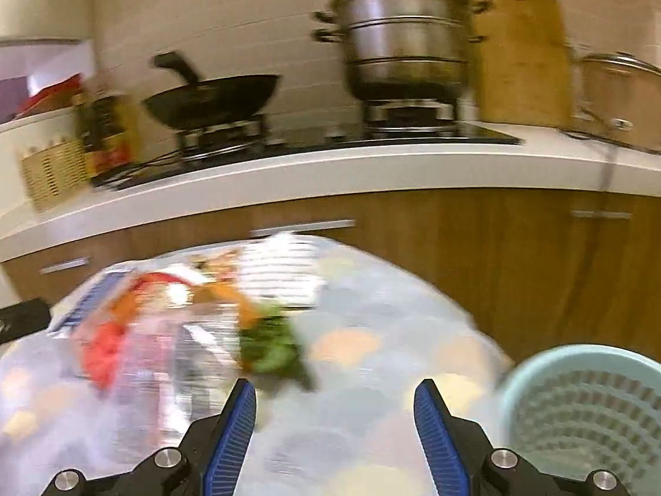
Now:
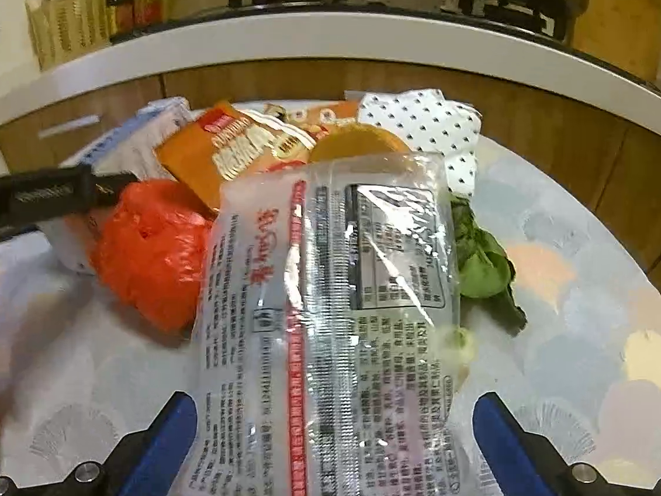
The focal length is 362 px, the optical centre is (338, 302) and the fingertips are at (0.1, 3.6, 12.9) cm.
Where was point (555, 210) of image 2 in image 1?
[385, 297]
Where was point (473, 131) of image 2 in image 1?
[312, 257]
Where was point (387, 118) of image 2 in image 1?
[249, 262]
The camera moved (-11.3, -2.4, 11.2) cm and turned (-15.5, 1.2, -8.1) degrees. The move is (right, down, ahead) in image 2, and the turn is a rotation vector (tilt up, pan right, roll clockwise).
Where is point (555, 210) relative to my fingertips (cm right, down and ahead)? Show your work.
Match in image 1: (385, 297)
Lens distortion: too large to triangulate
Depth ~ 22.3 cm
Right of the camera ~ 15.9 cm
Down from the camera ~ -6.7 cm
From the fingertips = (right, down, depth) - fingertips = (15.9, -6.7, 22.3) - (0.1, 3.6, 12.9) = (15.8, -10.3, 9.4) cm
Would closing now pinch that exact spot? no
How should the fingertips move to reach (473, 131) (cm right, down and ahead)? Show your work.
Match in image 1: (312, 257)
Lens distortion: too large to triangulate
Depth ~ 21.7 cm
Right of the camera ~ 9.4 cm
Down from the camera ~ -11.8 cm
From the fingertips = (right, down, depth) - fingertips = (9.4, -11.8, 21.7) - (0.1, 3.6, 12.9) = (9.3, -15.4, 8.8) cm
Would closing now pinch that exact spot? no
